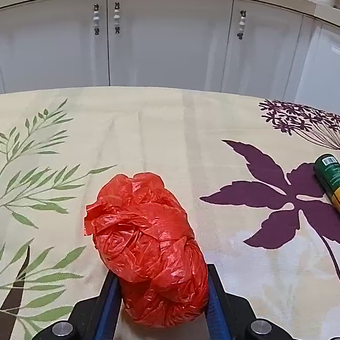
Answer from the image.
Q: Hey, how wide's the crumpled red plastic bag located at 150,252? I need it in millimetres. Format: JSON
A: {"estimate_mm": 39}
Q: depth from camera for the crumpled red plastic bag located at 150,252
I need it in millimetres. Format: JSON
A: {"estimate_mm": 106}
